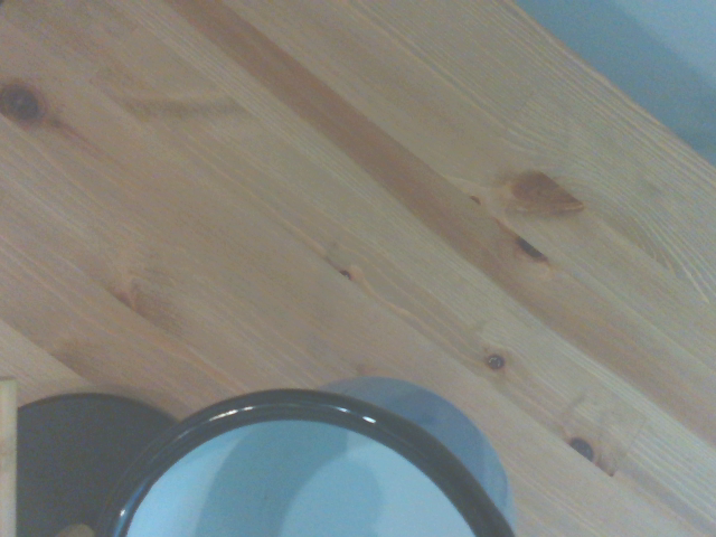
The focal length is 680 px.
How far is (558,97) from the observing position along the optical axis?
0.474 m

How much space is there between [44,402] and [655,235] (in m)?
0.406

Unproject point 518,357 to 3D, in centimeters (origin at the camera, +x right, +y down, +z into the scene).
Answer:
(10.8, 5.3, 44.6)

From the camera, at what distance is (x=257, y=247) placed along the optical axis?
42.5 centimetres

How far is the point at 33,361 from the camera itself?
1.293 ft

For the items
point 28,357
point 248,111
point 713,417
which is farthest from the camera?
point 713,417

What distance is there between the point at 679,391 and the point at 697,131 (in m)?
0.529

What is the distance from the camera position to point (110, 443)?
1.262ft

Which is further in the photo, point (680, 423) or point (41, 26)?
point (680, 423)

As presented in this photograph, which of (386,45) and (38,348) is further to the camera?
(386,45)

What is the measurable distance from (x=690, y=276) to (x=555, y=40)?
0.190 m

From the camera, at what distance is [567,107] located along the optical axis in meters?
0.474

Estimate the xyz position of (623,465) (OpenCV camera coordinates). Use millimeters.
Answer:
(177, 125, 449)

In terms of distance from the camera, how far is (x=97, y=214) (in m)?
0.411

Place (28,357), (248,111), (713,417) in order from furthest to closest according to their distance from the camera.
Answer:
(713,417) → (248,111) → (28,357)

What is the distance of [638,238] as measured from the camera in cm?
47.1

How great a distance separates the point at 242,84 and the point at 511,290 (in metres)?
0.221

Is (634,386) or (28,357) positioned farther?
(634,386)

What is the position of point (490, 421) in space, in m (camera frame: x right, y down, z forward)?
(0.087, 0.093, 0.437)

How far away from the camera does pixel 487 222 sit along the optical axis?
1.488 ft

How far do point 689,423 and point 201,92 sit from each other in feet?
1.278

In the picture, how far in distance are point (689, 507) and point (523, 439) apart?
12.5cm

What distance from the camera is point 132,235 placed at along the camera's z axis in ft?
1.354
